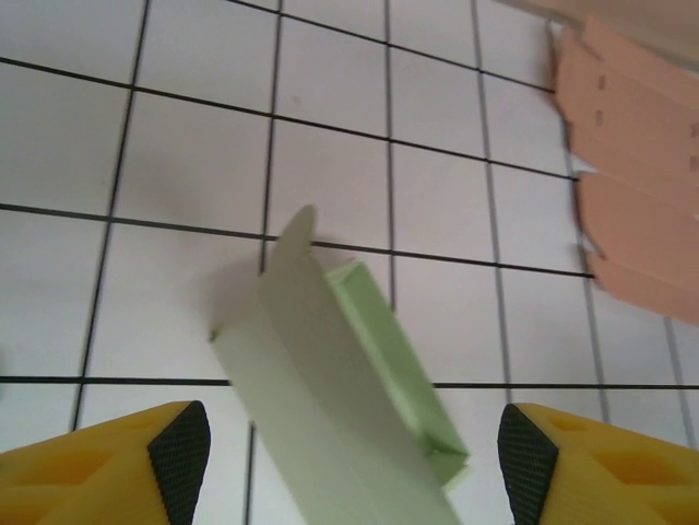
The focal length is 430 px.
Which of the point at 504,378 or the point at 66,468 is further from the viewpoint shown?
the point at 504,378

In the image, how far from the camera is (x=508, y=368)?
34.9 centimetres

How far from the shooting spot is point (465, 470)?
27.0 cm

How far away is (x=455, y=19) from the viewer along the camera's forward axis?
433mm

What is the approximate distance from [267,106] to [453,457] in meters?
0.289

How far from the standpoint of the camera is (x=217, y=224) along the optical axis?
29.9cm

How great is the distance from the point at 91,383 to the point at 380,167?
25.5cm

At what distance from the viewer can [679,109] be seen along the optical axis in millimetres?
512

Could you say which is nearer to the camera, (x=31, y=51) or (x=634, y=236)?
(x=31, y=51)

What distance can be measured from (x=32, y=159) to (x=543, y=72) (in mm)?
469

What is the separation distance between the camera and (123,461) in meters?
0.066

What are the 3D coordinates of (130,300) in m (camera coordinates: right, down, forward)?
(-0.136, 0.022, 0.269)

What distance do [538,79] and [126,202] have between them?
0.417 meters

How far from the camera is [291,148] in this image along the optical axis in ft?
1.095

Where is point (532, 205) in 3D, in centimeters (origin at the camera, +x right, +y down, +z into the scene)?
(17.3, -5.6, 40.3)

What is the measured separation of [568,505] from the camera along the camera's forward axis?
0.066 metres

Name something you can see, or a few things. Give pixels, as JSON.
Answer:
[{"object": "box", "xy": [340, 383]}]

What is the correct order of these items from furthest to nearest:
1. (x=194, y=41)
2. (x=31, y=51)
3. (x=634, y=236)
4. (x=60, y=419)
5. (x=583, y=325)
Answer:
(x=634, y=236)
(x=583, y=325)
(x=194, y=41)
(x=31, y=51)
(x=60, y=419)
